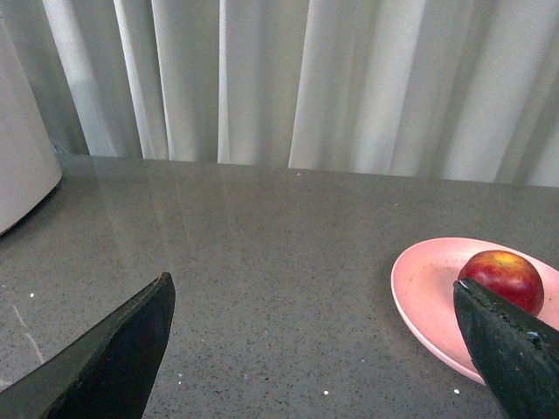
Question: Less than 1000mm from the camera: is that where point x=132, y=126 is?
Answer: yes

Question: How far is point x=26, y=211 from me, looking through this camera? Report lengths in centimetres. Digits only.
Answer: 56.2

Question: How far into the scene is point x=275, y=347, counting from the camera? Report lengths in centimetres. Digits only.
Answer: 36.5

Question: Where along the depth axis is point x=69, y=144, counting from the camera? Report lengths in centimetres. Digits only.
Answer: 82.7

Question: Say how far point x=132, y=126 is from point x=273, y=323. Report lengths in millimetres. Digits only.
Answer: 599

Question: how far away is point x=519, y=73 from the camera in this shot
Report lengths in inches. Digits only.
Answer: 23.3

